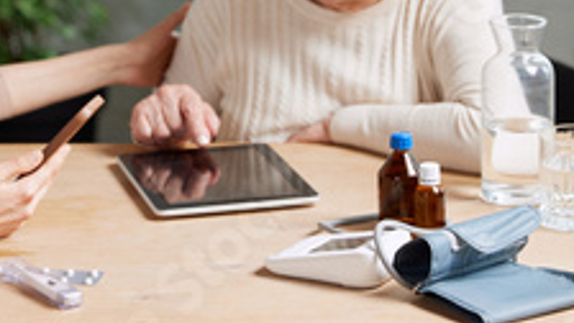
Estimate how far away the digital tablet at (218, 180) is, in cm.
227.7
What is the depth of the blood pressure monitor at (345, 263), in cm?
189.7
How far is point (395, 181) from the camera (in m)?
2.06
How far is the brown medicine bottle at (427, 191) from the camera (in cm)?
203.5
